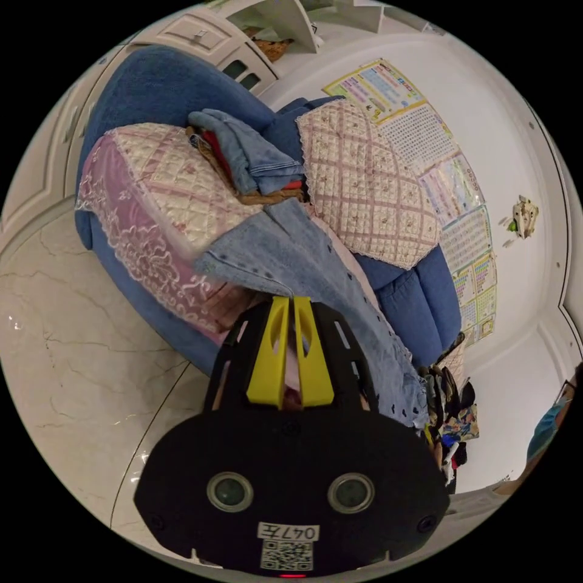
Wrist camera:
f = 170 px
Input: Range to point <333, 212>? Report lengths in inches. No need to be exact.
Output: 86 in
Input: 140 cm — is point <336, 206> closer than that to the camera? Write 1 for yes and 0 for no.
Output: 0
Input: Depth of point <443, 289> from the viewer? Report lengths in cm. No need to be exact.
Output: 265 cm
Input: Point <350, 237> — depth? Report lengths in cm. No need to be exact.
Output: 232 cm
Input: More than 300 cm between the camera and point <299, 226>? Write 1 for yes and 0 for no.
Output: 0
